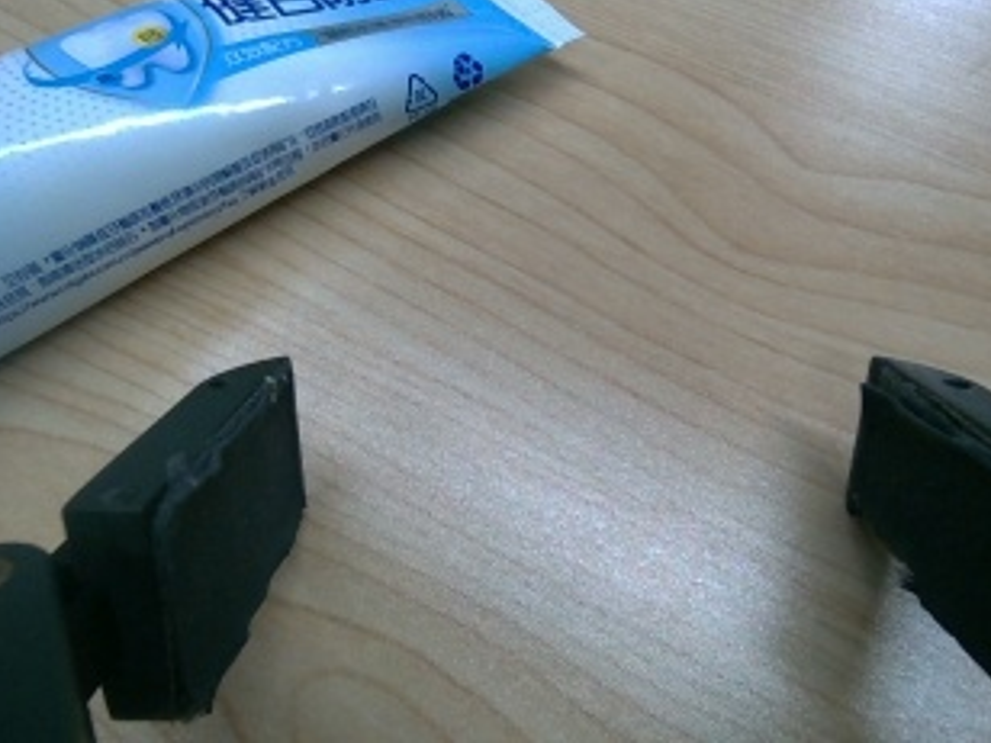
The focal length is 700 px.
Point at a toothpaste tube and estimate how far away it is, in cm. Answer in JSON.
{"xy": [53, 168], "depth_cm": 10.0}
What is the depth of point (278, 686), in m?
0.092
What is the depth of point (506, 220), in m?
0.128
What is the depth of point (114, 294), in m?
0.122
